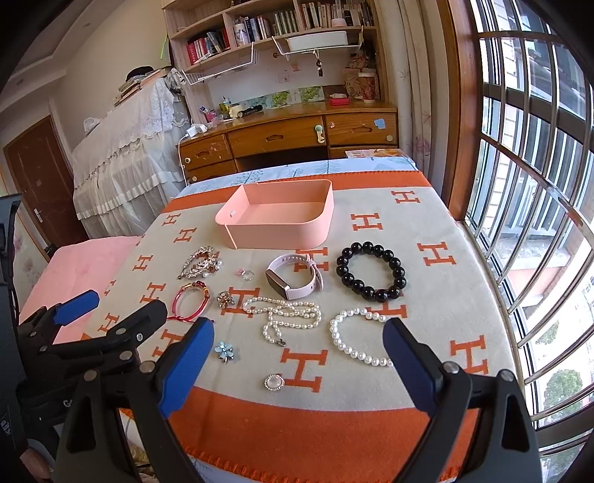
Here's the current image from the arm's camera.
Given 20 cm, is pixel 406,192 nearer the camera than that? No.
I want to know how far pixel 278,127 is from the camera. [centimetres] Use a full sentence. From the lens, pixel 278,127 is about 94.4 cm away.
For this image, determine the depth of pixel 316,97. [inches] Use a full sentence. Pixel 316,97 appears at a camera distance of 48.4 in.
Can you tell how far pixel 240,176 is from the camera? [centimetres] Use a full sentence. Along the camera's viewing axis, pixel 240,176 is 59.3 cm out.
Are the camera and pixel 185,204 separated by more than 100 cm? No.
